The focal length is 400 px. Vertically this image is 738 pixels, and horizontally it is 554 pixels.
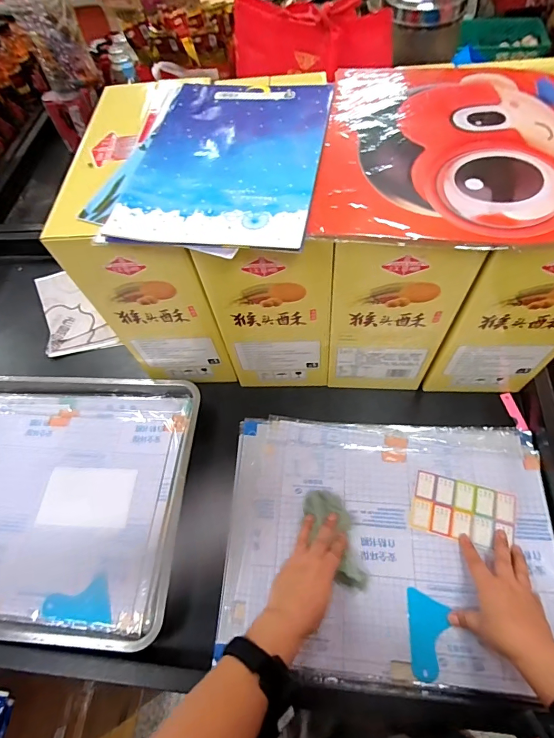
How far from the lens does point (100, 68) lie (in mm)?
1053

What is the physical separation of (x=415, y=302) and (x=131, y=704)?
1.008 metres

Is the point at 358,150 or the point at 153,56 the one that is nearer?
the point at 358,150

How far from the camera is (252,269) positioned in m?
0.462

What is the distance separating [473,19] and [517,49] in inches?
11.11

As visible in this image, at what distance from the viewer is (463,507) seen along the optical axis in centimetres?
59.4

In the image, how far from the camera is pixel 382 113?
494 millimetres

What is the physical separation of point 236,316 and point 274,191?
173 mm

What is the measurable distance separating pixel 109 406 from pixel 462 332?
23.21 inches

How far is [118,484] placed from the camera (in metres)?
0.630

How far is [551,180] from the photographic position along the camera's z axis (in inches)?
16.19

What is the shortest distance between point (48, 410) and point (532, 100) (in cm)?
84.5

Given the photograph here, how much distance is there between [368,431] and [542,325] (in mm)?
293

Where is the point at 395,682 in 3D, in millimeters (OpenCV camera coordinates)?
(150, 397, 501)

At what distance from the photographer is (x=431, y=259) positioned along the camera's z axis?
0.427 metres

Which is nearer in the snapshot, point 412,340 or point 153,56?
point 412,340

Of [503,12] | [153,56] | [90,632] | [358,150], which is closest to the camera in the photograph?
[358,150]

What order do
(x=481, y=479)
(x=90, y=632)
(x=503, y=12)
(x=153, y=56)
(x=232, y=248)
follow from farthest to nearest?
(x=503, y=12)
(x=153, y=56)
(x=481, y=479)
(x=90, y=632)
(x=232, y=248)

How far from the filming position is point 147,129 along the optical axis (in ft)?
1.684

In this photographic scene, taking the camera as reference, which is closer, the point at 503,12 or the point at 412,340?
the point at 412,340

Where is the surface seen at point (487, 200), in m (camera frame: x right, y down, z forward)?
(0.217, -0.173, 0.408)

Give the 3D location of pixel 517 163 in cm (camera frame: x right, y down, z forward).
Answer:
(26.0, -22.2, 42.7)

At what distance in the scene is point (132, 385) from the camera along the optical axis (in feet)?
2.339
